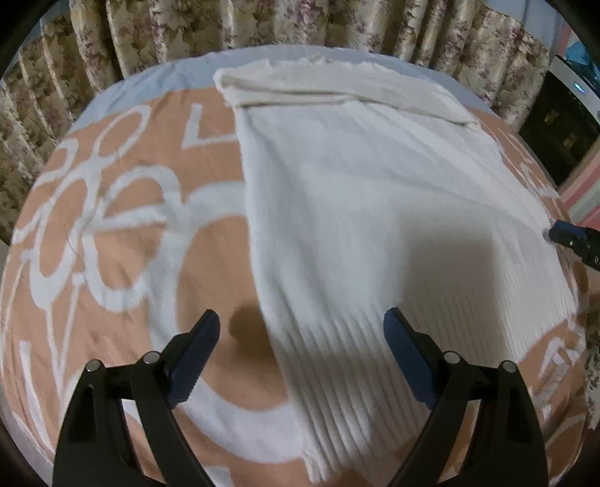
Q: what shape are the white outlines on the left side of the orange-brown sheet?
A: rounded, curvy loops
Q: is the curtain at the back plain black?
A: No, the curtain is beige with a floral pattern.
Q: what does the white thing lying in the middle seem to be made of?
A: It looks like soft knitted fabric.
Q: camera to pixel (110, 242) distance pls
Answer in centimetres.
A: about 14.2 centimeters
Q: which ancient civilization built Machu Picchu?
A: The Inca built Machu Picchu in the 15th century.
Q: What depth would a depth sensor at the camera report for the white ribbed garment at (375, 209), in centimetres?
A: about 16.6 centimeters
Q: Can you tell me which is farther away, pixel (218, 177) or pixel (150, 228)?
A: pixel (218, 177)
